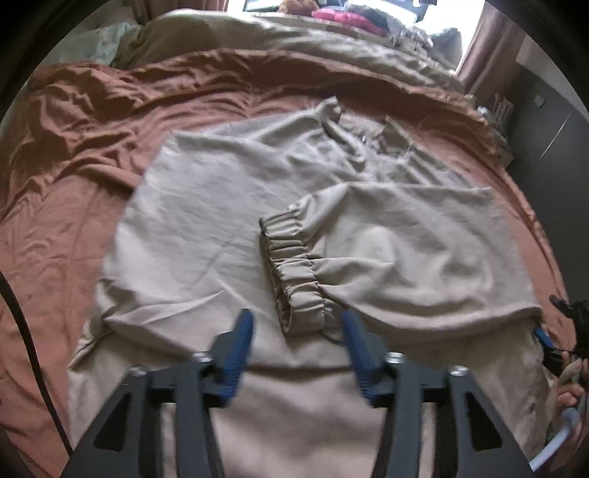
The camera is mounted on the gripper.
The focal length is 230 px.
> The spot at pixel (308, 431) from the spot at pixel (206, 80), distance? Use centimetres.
62.1 cm
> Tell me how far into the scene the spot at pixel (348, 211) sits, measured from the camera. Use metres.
0.235 m
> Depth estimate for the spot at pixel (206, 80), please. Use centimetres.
37.5 cm
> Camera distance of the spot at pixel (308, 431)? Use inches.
5.1 in
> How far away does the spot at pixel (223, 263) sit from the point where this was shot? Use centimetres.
19.1 cm
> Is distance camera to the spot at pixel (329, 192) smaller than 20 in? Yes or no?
yes
